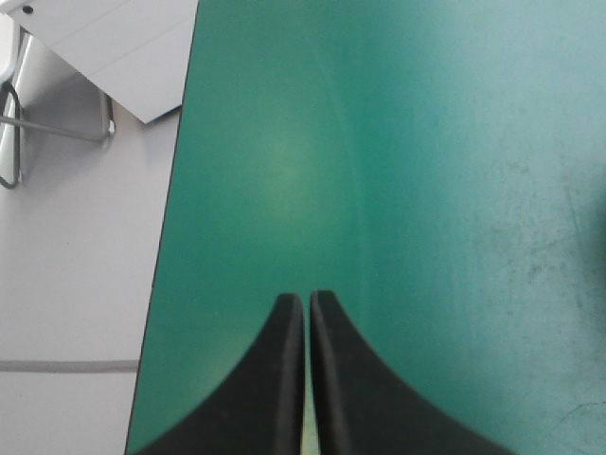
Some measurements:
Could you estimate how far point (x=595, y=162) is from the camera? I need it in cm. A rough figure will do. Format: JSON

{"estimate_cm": 35}

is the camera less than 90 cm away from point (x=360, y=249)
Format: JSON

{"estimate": true}

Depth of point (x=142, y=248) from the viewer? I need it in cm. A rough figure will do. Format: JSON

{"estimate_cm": 134}

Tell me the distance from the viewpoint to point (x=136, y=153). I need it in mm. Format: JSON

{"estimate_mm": 1497}

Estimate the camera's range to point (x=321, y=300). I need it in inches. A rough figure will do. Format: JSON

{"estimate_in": 4}

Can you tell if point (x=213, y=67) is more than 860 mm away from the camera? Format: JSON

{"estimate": false}

